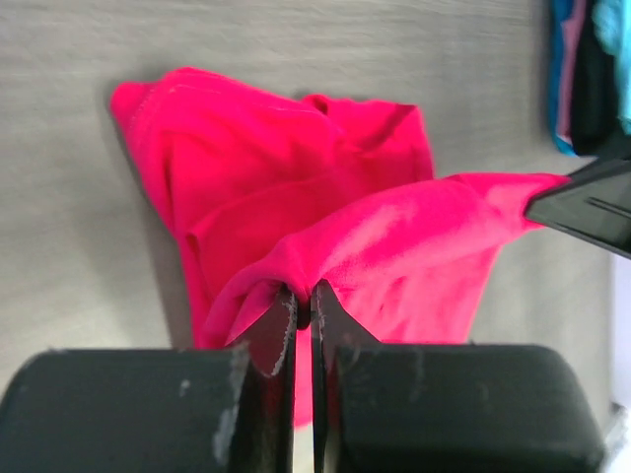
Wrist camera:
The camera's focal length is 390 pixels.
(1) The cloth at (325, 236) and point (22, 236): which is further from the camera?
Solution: point (22, 236)
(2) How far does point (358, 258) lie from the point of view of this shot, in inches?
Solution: about 6.6 inches
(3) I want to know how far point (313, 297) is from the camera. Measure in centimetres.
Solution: about 12.3 centimetres
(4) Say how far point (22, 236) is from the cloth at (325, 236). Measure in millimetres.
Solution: about 148 millimetres
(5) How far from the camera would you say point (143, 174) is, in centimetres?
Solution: about 20.6 centimetres
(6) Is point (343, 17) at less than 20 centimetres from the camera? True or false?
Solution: false
